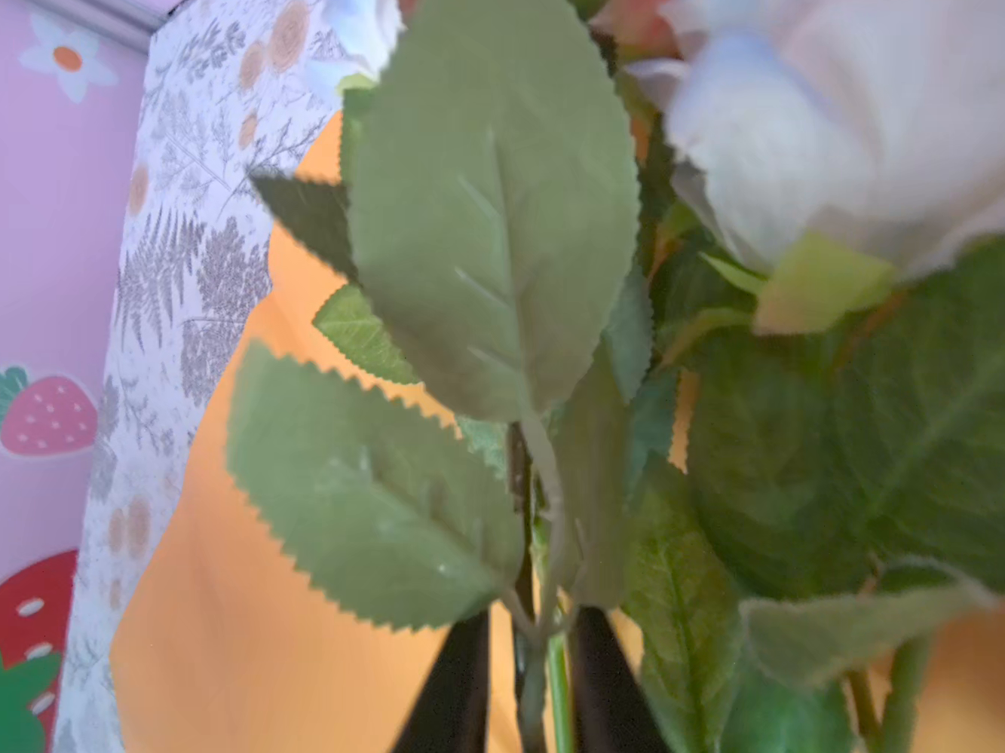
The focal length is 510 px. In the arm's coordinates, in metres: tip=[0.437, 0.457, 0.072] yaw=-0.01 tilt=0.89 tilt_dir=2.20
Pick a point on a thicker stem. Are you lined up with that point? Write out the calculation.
Thicker stem: at (898, 727)
Spot straight below the gripper: (639, 568)
Offset right in the picture ≈ 0.053 m
Offset up in the picture ≈ -0.019 m
Picture right, in the arm's axes = (cos(yaw), sin(yaw)) = (cos(-0.01), sin(-0.01)) = (1.000, -0.010)
Picture up, in the arm's axes = (-sin(yaw), cos(yaw)) = (0.010, 1.000)
Move = offset right * picture right + offset up * picture up = 0.053 * (1.000, -0.010) + (-0.019) * (0.010, 1.000) = (0.053, -0.020) m
New position = tip + move = (0.437, 0.457) + (0.053, -0.020) = (0.490, 0.437) m
Length of the move = sqrt(0.053^2 + (-0.020)^2) = 0.057 m
Lined up (within 0.02 m)? 0.057 >= 0.02, so no
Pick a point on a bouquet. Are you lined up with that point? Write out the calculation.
Bouquet: at (898, 118)
Spot straight below the gripper: (639, 568)
Offset right in the picture ≈ 0.064 m
Offset up in the picture ≈ 0.066 m
Picture right, in the arm's axes = (cos(yaw), sin(yaw)) = (cos(-0.01), sin(-0.01)) = (1.000, -0.010)
Picture up, in the arm's axes = (-sin(yaw), cos(yaw)) = (0.010, 1.000)
Move = offset right * picture right + offset up * picture up = 0.064 * (1.000, -0.010) + 0.066 * (0.010, 1.000) = (0.065, 0.065) m
New position = tip + move = (0.437, 0.457) + (0.065, 0.065) = (0.502, 0.522) m
Length of the move = sqrt(0.065^2 + 0.065^2) = 0.092 m
Lined up (within 0.02 m)? 0.092 >= 0.02, so no
